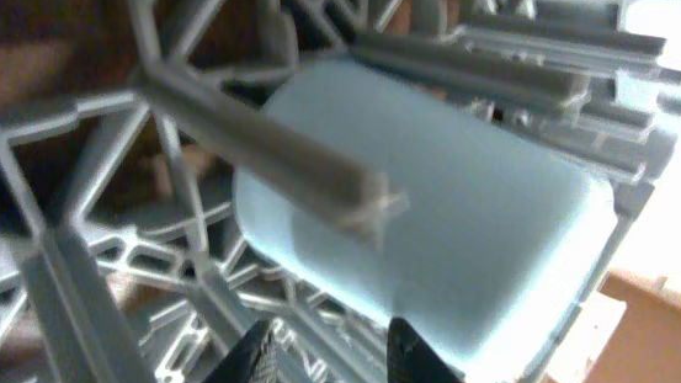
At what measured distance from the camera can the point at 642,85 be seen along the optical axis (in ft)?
0.78

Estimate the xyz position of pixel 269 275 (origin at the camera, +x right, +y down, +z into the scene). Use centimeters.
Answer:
(-3.1, 3.6, 17.2)

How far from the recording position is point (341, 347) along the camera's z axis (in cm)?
17.9

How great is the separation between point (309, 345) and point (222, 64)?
12.9 cm

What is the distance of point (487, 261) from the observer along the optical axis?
3.71 inches

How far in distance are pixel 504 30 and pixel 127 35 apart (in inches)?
6.42

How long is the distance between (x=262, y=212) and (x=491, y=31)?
0.14 m

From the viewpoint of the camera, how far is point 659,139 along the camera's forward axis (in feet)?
0.87

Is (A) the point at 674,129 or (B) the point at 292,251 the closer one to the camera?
(B) the point at 292,251

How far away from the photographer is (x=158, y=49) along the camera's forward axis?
0.355 feet

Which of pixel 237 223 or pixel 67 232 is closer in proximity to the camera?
pixel 67 232

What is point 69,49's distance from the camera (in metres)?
0.10

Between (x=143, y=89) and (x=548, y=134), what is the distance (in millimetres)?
260

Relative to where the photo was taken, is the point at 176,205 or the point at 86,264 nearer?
the point at 86,264

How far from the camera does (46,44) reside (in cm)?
9.4

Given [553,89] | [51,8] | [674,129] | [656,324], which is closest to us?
[51,8]

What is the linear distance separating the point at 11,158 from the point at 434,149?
105 mm

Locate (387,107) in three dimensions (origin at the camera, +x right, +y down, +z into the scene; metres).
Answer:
(0.014, -0.025, 0.122)

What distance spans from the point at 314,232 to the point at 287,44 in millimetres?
61

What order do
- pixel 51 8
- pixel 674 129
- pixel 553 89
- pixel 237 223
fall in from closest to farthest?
pixel 51 8 → pixel 553 89 → pixel 237 223 → pixel 674 129

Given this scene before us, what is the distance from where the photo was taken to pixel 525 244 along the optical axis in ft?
0.30

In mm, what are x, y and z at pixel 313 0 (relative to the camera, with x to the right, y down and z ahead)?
(-9, -62, 129)

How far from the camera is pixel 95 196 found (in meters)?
0.11
